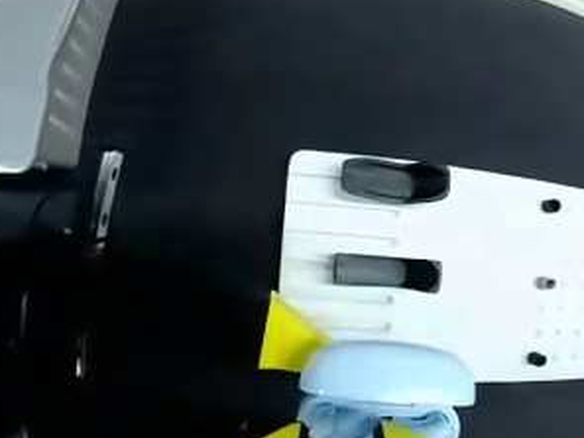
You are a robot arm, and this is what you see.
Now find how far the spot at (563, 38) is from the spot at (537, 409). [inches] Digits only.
13.2
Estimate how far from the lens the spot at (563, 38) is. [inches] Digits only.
11.8
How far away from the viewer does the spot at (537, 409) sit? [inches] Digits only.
10.6
